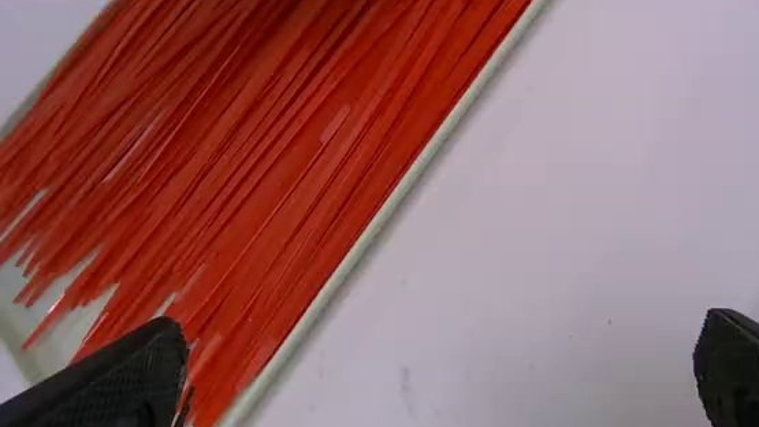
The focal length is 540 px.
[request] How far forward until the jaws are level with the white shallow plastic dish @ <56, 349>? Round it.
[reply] 5 inches
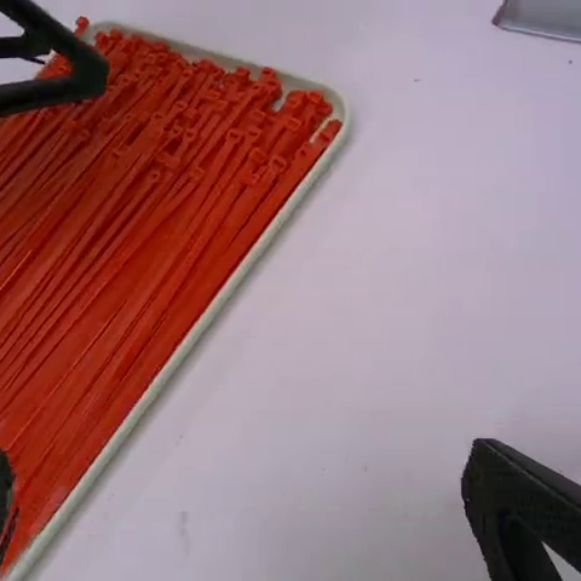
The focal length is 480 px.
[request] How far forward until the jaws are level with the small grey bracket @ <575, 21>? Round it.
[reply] 10 inches
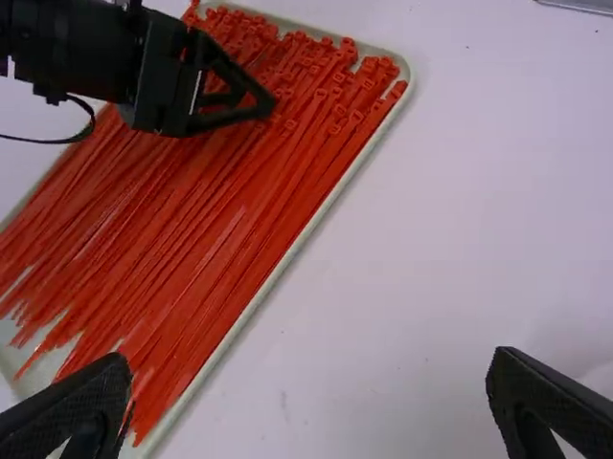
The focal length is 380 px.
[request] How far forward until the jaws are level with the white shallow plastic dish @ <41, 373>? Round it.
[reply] 5 inches
